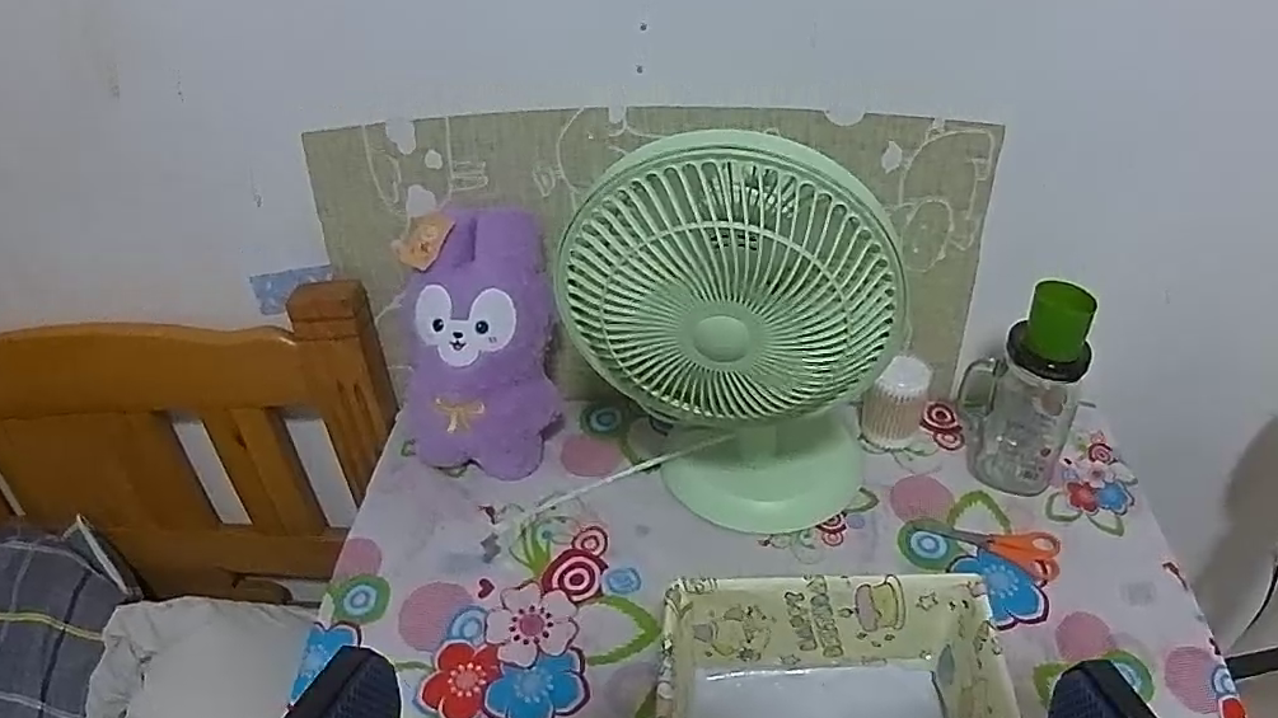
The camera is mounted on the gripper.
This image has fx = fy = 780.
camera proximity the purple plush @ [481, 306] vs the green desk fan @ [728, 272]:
the green desk fan
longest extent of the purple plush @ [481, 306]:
8.6 in
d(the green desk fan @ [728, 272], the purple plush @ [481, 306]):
10.4 in
